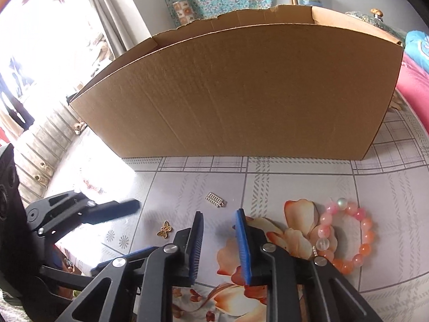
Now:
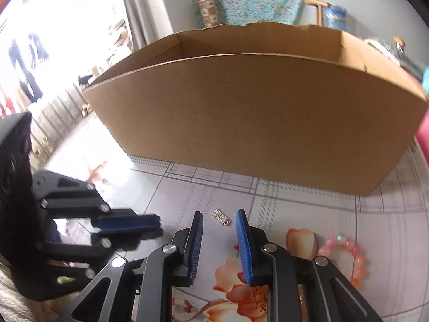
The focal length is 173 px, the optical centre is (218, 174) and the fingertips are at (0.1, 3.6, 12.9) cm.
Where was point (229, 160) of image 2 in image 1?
[215, 142]
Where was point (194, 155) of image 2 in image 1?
[182, 145]
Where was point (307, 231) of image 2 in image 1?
[305, 201]
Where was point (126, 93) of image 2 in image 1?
[109, 96]
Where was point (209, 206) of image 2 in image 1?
[202, 191]
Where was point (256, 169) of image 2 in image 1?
[244, 147]
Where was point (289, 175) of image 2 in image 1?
[277, 149]
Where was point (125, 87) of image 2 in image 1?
[106, 90]
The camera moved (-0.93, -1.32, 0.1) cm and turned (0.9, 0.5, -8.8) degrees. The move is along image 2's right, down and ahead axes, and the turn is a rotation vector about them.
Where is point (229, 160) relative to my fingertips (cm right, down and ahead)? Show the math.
In image 1: (215, 142)
Lens distortion: small
Without the rotation = (215, 142) rotated by (-0.9, -0.5, 8.8) degrees = (218, 145)
Parallax in y = 145 − 160 = -15 px
Pixels from centre = 145 − 174 = -29 px
Depth = (focal length × move down − pixels from centre × move ahead) / parallax = (173 × (-1.32) − (-29) × 0.1) / (-15) = (-228.36 − (-2.9)) / (-15) = -225.46 / (-15) = 15.0 cm
Right of the camera = (x − centre x) × depth / focal length = (229 − 218) × 15.0 / 173 = 1.0 cm
Down from the camera = (y − centre y) × depth / focal length = (160 − 174) × 15.0 / 173 = -1.2 cm
From the fingertips = (right, down, depth) − fingertips = (1.0, -1.2, 15.0) − (0.1, 3.6, 12.9) = (0.9, -4.8, 2.1) cm
Between the fingers? no
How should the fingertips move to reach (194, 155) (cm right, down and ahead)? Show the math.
In image 1: (182, 145)
Lens distortion: small
Without the rotation = (182, 145) rotated by (-0.9, -0.5, 8.8) degrees = (185, 142)
Parallax in y = 142 − 155 = -13 px
Pixels from centre = 142 − 174 = -32 px
Depth = (focal length × move down − pixels from centre × move ahead) / parallax = (173 × (-1.32) − (-32) × 0.1) / (-13) = (-228.36 − (-3.2)) / (-13) = -225.16 / (-13) = 17.3 cm
Right of the camera = (x − centre x) × depth / focal length = (194 − 218) × 17.3 / 173 = -2.4 cm
Down from the camera = (y − centre y) × depth / focal length = (155 − 174) × 17.3 / 173 = -1.9 cm
From the fingertips = (right, down, depth) − fingertips = (-2.4, -1.9, 17.3) − (0.1, 3.6, 12.9) = (-2.5, -5.5, 4.4) cm
Between the fingers? no
